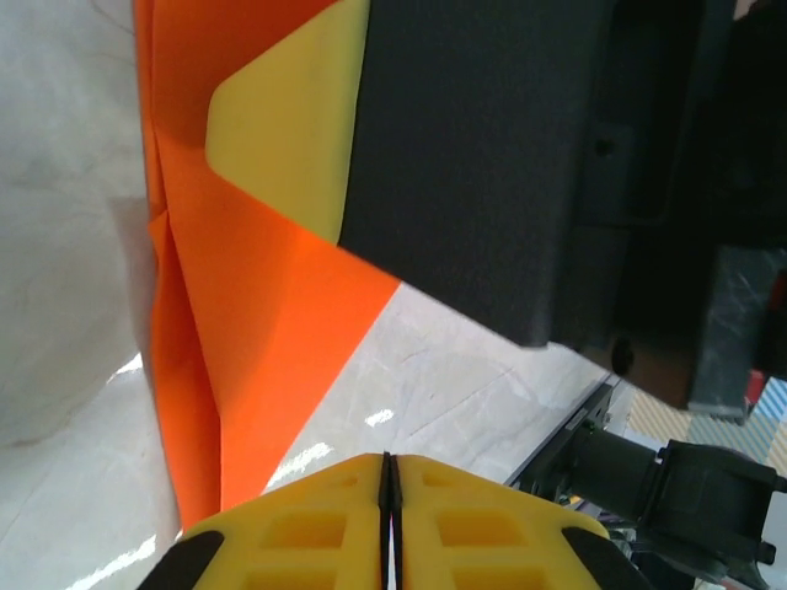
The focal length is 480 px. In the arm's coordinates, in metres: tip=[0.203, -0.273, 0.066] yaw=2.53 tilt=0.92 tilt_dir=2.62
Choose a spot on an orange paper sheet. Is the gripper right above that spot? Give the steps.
Orange paper sheet: pixel (263, 307)
Going straight down, the gripper lands at: (233, 392)
Gap right in the picture ≈ 0.012 m
Gap up in the picture ≈ 0.019 m
Picture right, in the arm's axes = (cos(yaw), sin(yaw)) = (cos(2.53), sin(2.53)) = (-0.819, 0.574)
Picture up, in the arm's axes = (-sin(yaw), cos(yaw)) = (-0.574, -0.819)
Move = gap right × picture right + gap up × picture up = 0.012 × (-0.819, 0.574) + 0.019 × (-0.574, -0.819) = (-0.021, -0.009) m
Goal = tip + move = (0.203, -0.273) + (-0.021, -0.009) = (0.182, -0.282) m
Distance to move = √((-0.021)² + (-0.009)²) = 0.023 m
Lined up (within 0.02 m)? 0.023 ≥ 0.02, so no
